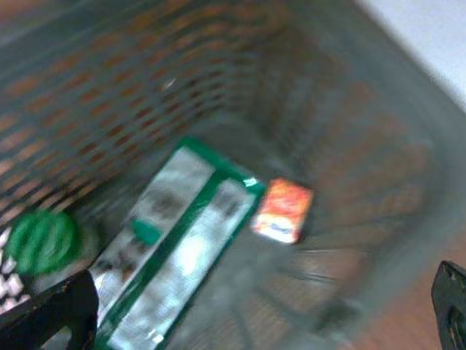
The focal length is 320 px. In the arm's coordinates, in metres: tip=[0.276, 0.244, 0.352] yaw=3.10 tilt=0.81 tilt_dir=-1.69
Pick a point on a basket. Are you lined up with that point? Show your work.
Basket: pixel (280, 79)
Going straight down, the gripper lands at: (236, 289)
Error right in the image ~ 0.038 m
Error up in the image ~ 0.214 m
Image right, in the arm's axes = (cos(yaw), sin(yaw)) = (cos(3.10), sin(3.10)) = (-0.999, 0.042)
Image up, in the arm's axes = (-sin(yaw), cos(yaw)) = (-0.042, -0.999)
Move = error right * image right + error up * image up = 0.038 * (-0.999, 0.042) + 0.214 * (-0.042, -0.999) = (-0.047, -0.212) m
New position = tip + move = (0.276, 0.244) + (-0.047, -0.212) = (0.229, 0.032) m
Length of the move = sqrt((-0.047)**2 + (-0.212)**2) = 0.217 m
Lined up (within 0.02 m)? 0.217 >= 0.02, so no
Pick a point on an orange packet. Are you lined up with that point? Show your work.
Orange packet: pixel (283, 208)
Going straight down, the gripper lands at: (236, 289)
Error right in the image ~ 0.060 m
Error up in the image ~ 0.102 m
Image right, in the arm's axes = (cos(yaw), sin(yaw)) = (cos(3.10), sin(3.10)) = (-0.999, 0.042)
Image up, in the arm's axes = (-sin(yaw), cos(yaw)) = (-0.042, -0.999)
Move = error right * image right + error up * image up = 0.060 * (-0.999, 0.042) + 0.102 * (-0.042, -0.999) = (-0.064, -0.099) m
New position = tip + move = (0.276, 0.244) + (-0.064, -0.099) = (0.212, 0.145) m
Length of the move = sqrt((-0.064)**2 + (-0.099)**2) = 0.118 m
Lined up (within 0.02 m)? 0.118 >= 0.02, so no
